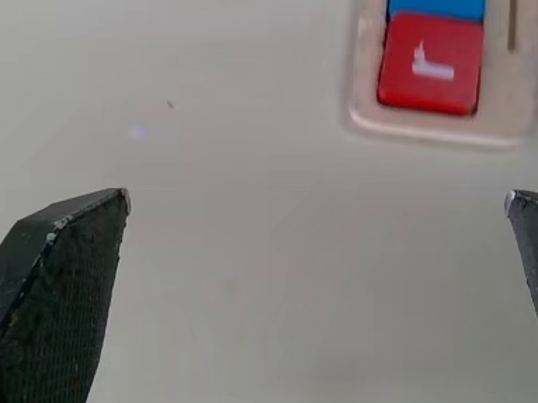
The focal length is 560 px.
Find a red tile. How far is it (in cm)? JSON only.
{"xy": [431, 55], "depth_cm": 16.9}
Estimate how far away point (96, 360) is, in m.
0.09
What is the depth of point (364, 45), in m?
0.18
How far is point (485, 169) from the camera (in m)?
0.17
